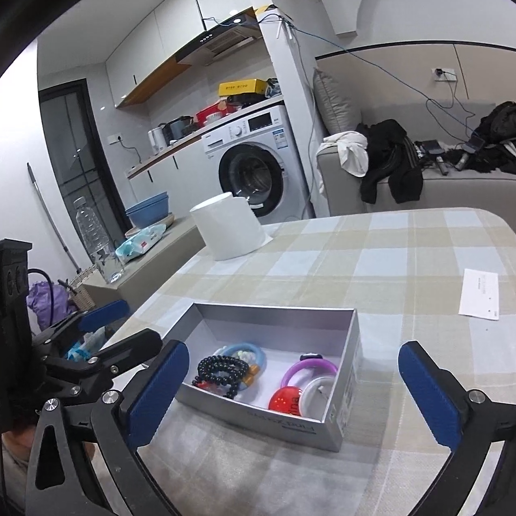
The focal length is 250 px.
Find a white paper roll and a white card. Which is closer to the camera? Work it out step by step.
White paper roll: at (230, 229), depth ~ 47.7 cm
White card: at (480, 291), depth ~ 23.4 cm
Compare the depths: 23.4 < 47.7
Closer to the camera: white card
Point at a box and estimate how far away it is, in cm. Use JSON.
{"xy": [252, 84], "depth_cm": 117.6}
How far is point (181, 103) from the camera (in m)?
1.820
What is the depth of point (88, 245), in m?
0.430
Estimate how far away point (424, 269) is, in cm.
30.3
